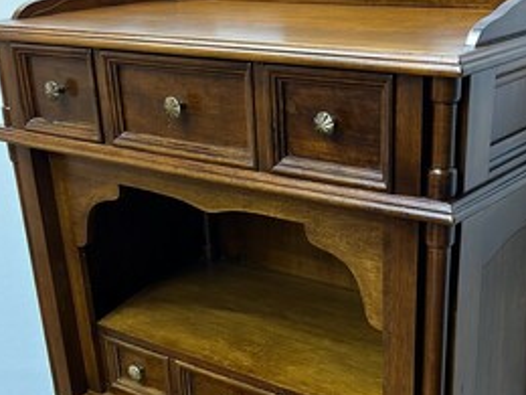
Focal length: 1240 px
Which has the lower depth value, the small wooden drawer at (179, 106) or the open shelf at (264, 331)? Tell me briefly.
The small wooden drawer, I think.
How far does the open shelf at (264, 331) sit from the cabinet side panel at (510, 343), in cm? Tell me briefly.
Around 41 centimeters.
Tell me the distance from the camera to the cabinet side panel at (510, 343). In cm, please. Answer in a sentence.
The depth is 178 centimeters.
